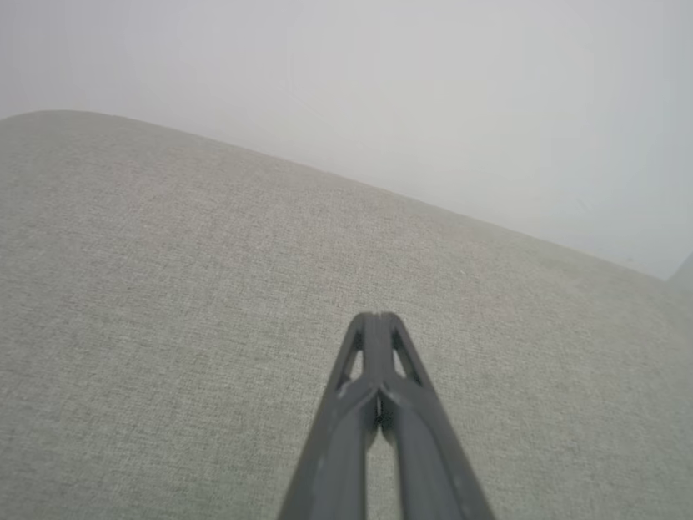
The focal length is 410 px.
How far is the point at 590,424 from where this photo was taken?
0.252m

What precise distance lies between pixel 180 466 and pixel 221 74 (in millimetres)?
573

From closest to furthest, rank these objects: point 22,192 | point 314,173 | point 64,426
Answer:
1. point 64,426
2. point 22,192
3. point 314,173

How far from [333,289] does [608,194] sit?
628 millimetres

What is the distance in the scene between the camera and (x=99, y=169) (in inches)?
14.18

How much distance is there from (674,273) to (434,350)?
789 millimetres

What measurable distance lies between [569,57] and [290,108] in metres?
0.420

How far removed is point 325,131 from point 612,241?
1.879 ft

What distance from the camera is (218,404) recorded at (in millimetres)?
208

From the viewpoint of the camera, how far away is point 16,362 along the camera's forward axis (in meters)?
0.202

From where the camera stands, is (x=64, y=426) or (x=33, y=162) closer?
(x=64, y=426)

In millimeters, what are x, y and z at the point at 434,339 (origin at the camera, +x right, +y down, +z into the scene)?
(61, 54, 276)

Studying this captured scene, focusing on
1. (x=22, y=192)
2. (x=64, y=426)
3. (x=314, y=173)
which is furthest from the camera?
(x=314, y=173)

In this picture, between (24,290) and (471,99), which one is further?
(471,99)

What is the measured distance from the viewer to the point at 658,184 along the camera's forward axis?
0.668 meters

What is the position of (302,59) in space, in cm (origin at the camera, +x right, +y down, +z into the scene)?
(-6.3, -29.1, 59.4)

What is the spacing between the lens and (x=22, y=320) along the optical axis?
0.221 m

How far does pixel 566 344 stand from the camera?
310 millimetres

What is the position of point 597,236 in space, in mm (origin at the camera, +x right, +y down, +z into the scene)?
(475, -45, 732)

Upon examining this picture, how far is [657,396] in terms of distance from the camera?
11.41 inches

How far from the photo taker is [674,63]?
560 millimetres

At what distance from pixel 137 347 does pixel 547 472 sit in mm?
236

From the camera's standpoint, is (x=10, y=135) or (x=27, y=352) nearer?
(x=27, y=352)
